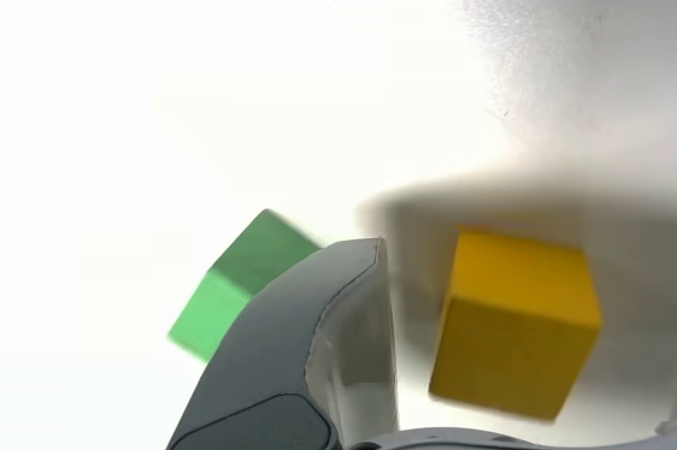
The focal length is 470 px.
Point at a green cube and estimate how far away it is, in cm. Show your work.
Position in the image: (269, 247)
Endpoints: (178, 343), (291, 228)
Span in the image = √((291 - 178)² + (343 - 228)²) = 161 px
Real span ≈ 5.4 cm
Distance from the camera = focal length · real span / span in the image = 470 · 5.4 / 161 = 15.8 cm
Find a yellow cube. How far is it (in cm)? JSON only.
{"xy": [521, 317], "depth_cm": 12.0}
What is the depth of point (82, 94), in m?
0.15
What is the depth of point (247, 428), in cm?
7.1
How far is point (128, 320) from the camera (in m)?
0.22
